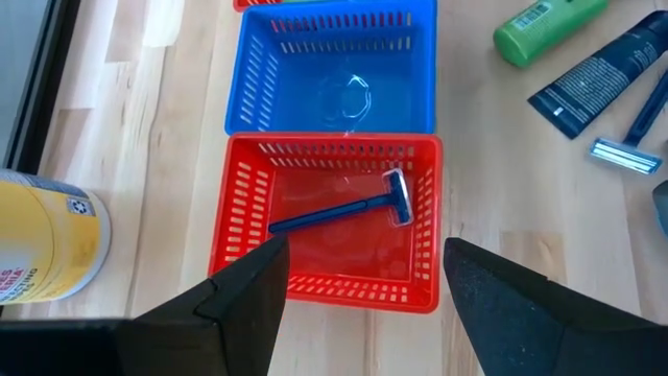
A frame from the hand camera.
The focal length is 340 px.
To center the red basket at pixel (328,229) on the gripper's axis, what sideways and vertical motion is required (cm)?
Left: 1.8 cm; down: 6.9 cm.
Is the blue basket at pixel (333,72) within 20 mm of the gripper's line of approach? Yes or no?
No.
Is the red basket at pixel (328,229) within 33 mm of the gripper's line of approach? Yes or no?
No.
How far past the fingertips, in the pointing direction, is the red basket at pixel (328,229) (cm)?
Roughly 15.4 cm.
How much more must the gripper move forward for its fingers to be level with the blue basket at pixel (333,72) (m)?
Roughly 0.233 m.
